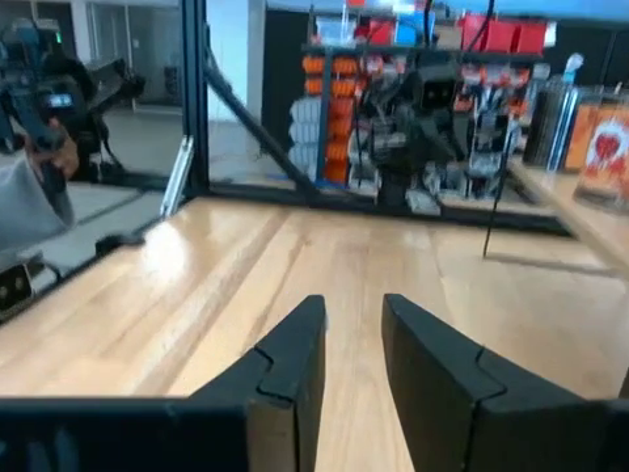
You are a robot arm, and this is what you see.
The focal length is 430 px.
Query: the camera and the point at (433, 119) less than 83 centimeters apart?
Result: yes
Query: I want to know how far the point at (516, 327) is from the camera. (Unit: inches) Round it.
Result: 17 inches
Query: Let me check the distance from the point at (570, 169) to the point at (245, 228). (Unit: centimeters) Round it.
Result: 44 centimeters
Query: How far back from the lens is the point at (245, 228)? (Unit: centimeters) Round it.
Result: 66 centimeters
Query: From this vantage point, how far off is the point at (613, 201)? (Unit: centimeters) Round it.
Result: 33 centimeters
